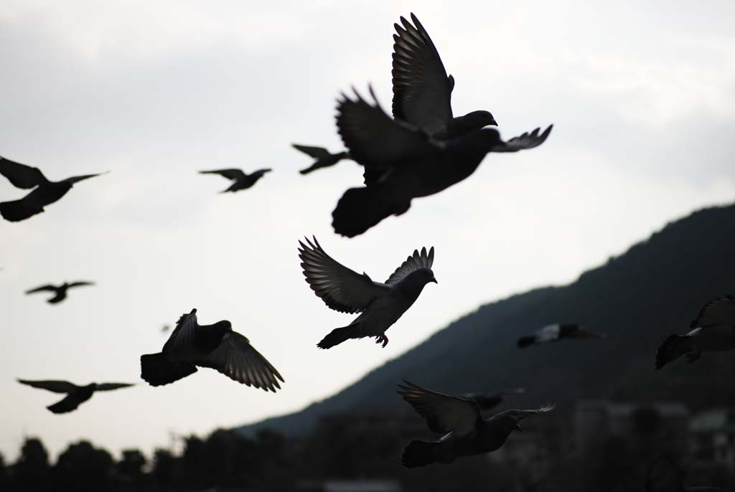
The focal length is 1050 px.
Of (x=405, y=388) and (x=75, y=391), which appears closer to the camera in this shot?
(x=405, y=388)

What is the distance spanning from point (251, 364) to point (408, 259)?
3062 mm

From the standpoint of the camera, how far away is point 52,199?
13.3m

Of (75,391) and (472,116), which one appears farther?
(75,391)

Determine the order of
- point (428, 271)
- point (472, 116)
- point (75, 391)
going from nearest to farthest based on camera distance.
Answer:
1. point (472, 116)
2. point (428, 271)
3. point (75, 391)

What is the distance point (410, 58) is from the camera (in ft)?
32.1

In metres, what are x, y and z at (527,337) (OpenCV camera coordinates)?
(3.29, 1.88, 21.58)

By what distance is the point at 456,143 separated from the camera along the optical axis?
800cm

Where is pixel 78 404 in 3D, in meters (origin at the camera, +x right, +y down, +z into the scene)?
(-3.70, 2.03, 13.42)

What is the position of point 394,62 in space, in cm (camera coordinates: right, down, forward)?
(25, -172, 980)

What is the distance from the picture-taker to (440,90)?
378 inches

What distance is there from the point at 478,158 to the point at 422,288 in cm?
347

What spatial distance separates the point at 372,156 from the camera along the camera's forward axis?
7879mm

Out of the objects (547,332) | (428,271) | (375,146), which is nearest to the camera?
(375,146)

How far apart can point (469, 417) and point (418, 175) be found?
3.51 m

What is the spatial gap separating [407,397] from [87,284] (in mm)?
10040

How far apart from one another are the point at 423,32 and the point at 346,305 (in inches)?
123

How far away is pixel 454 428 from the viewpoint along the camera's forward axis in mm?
10789

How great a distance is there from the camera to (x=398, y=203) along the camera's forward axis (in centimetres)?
816

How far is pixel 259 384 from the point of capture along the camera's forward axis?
11602mm

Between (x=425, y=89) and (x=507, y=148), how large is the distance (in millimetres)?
1945

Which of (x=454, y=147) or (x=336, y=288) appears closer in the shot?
(x=454, y=147)

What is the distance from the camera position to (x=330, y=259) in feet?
36.7
